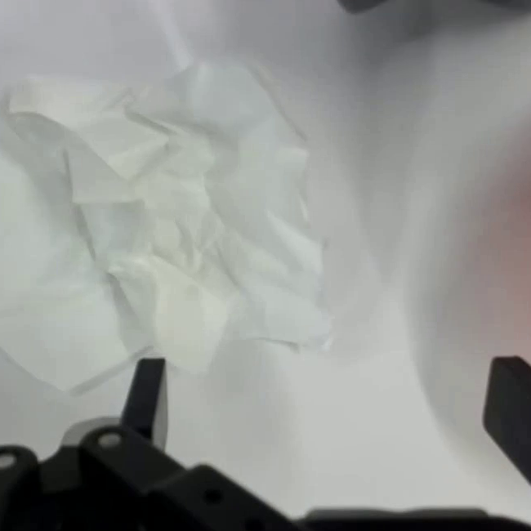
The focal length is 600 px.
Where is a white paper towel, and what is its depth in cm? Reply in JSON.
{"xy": [105, 194], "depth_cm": 20.8}
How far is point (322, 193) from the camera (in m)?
0.24
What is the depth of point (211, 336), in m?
0.25
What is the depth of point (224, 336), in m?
0.26
